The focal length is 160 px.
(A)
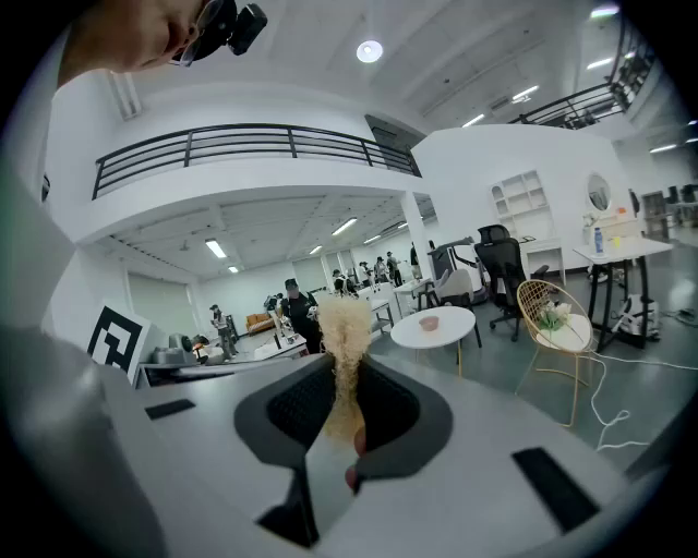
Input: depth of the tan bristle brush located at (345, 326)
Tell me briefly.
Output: I'd say 0.10 m.
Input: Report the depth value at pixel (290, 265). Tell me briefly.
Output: 6.34 m, roughly.
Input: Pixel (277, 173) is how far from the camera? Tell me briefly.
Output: About 1.79 m from the camera.
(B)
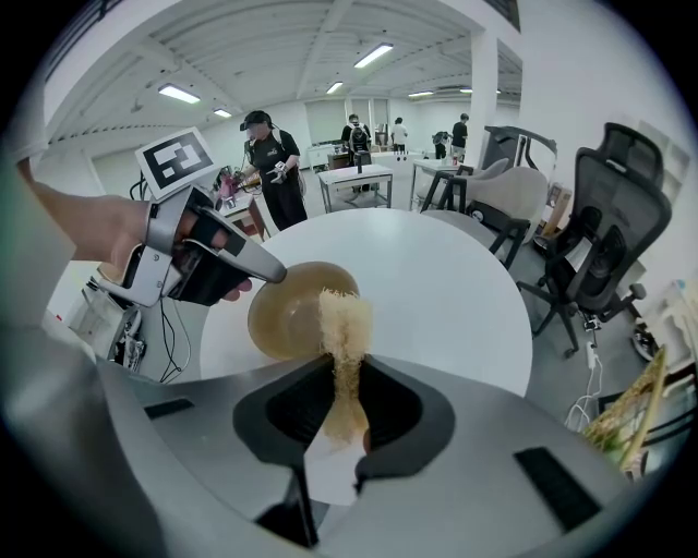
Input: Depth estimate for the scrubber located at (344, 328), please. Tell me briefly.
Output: Roughly 0.10 m from the viewpoint.
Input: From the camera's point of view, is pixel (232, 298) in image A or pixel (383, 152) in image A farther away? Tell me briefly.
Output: Pixel (232, 298) in image A, I'd say.
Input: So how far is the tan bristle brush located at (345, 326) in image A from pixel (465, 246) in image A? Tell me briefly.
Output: Around 2.85 m, point to point.
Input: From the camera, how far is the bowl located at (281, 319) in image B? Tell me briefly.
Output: The bowl located at (281, 319) in image B sits about 0.19 m away.
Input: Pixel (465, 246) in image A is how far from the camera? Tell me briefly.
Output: The depth is 2.26 m.
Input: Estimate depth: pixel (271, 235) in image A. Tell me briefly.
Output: Around 3.91 m.
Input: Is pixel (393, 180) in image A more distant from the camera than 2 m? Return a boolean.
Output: true
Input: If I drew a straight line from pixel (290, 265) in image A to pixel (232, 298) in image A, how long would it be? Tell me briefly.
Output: Roughly 2.53 m.
